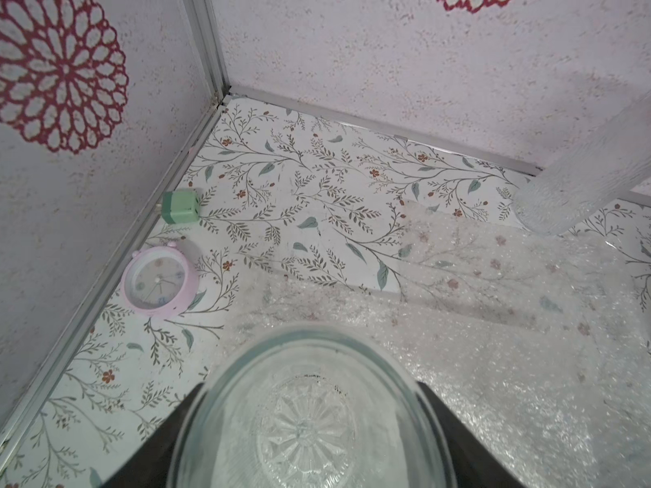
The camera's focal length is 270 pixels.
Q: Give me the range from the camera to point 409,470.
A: about 2.9 inches
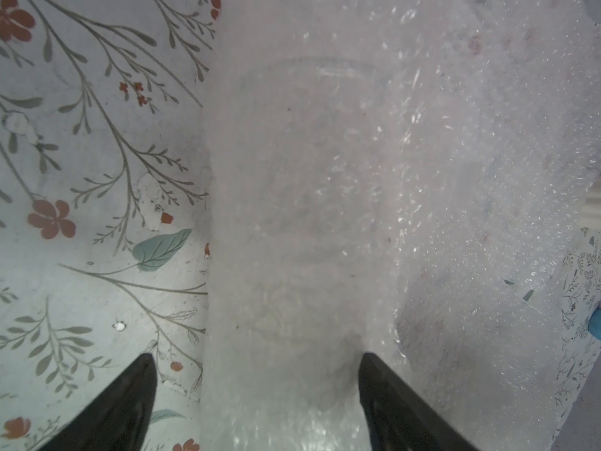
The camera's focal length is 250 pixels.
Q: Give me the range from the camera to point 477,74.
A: about 8.5 inches
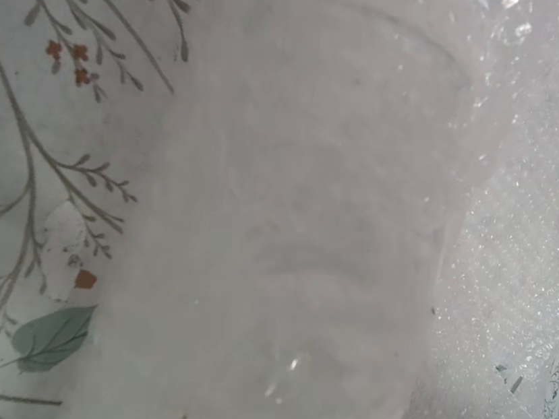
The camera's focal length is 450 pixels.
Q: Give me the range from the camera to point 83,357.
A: about 5.4 inches
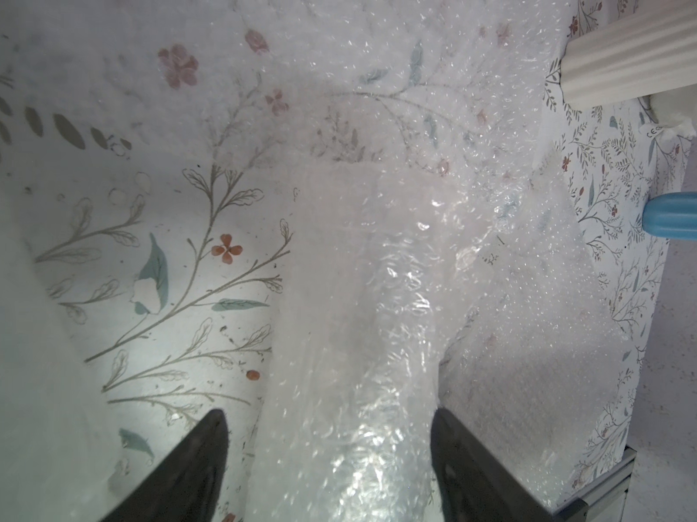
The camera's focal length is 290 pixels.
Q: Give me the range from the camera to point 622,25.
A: about 9.4 inches
